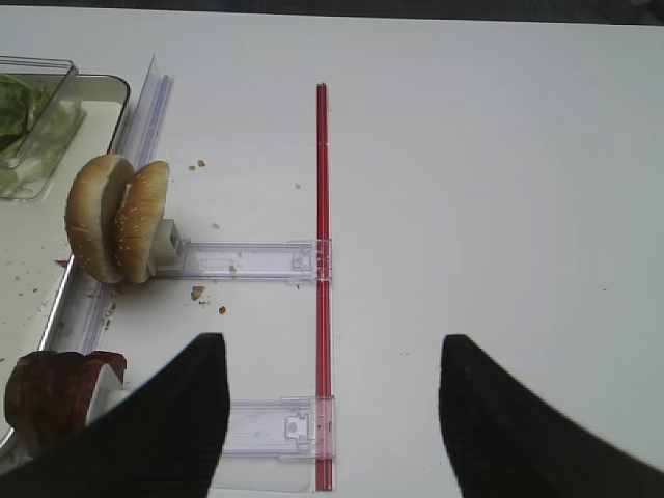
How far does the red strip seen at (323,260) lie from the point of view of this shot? 40.8 cm.
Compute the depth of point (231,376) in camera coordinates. Around 9.7 cm.
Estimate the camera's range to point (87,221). Maybe 31.6 cm.
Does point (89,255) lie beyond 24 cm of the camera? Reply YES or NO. YES
